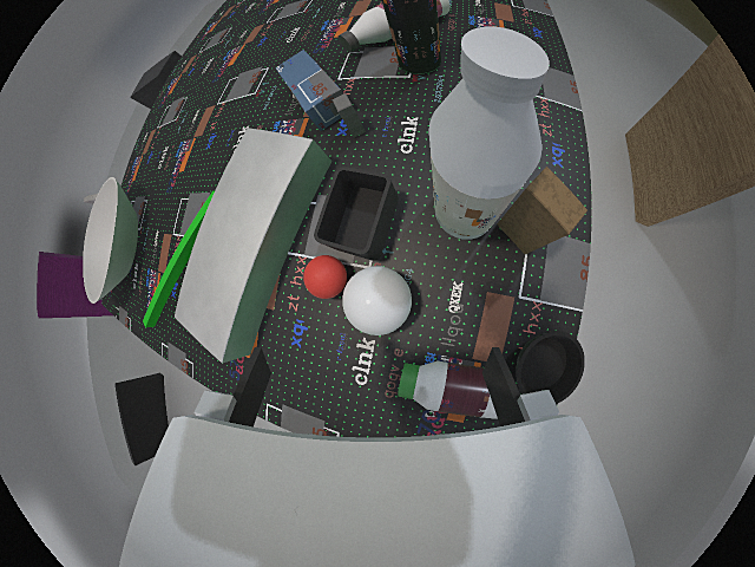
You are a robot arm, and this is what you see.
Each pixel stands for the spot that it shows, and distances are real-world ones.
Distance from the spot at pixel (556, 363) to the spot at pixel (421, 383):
0.131 m
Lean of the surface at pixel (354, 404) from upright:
90°
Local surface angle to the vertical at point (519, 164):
24°
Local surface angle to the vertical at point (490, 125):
24°
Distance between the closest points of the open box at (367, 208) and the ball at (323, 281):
0.007 m
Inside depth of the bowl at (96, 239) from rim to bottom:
0.071 m
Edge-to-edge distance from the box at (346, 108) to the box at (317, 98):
0.017 m
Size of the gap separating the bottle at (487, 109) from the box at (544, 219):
0.003 m
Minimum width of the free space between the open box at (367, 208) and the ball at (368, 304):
0.010 m
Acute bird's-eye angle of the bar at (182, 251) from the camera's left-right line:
44°
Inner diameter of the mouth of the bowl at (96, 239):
0.245 m
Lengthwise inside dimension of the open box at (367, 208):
0.064 m
